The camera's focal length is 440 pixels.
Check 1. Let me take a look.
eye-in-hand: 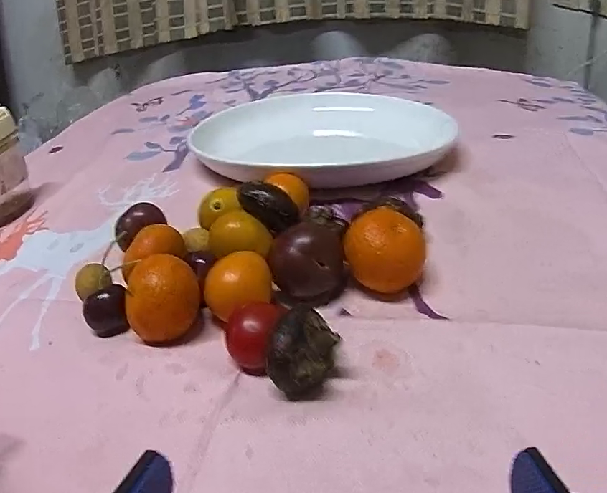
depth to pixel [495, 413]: 6 in.
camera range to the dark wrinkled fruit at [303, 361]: 7 in.
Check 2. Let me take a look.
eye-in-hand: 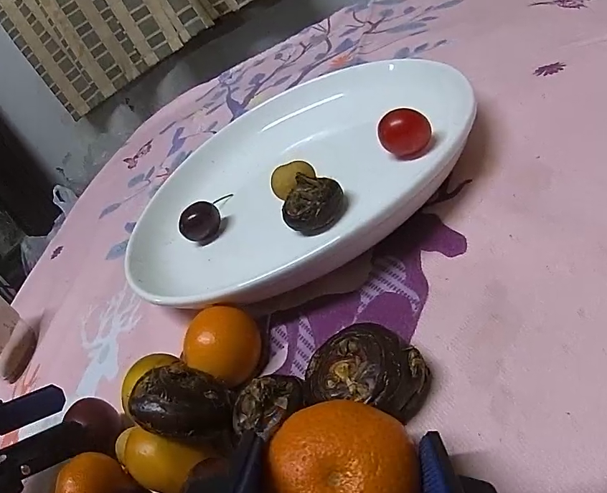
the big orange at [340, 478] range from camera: 4 in.
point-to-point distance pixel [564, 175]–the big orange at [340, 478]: 7 in.
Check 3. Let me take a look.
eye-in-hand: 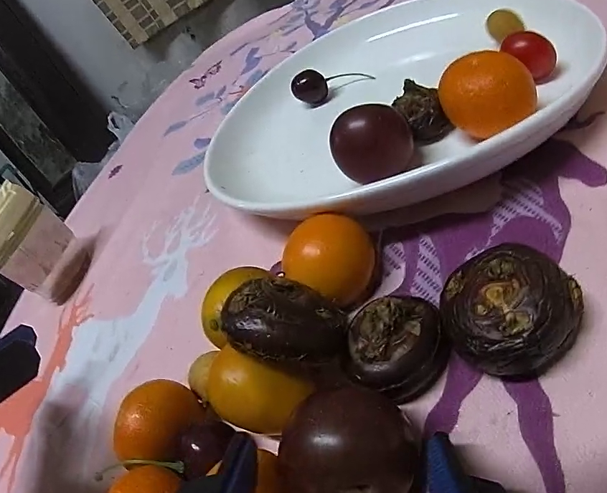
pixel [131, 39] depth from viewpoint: 49 in.
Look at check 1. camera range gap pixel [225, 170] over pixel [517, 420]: 8 in.
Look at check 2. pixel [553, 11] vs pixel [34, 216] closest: Pixel [553, 11].
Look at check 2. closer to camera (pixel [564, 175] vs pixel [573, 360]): Pixel [573, 360].
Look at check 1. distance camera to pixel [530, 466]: 3 in.
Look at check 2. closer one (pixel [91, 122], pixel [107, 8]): Pixel [107, 8].
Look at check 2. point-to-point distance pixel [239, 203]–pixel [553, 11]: 14 in.
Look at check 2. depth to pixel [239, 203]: 13 in.
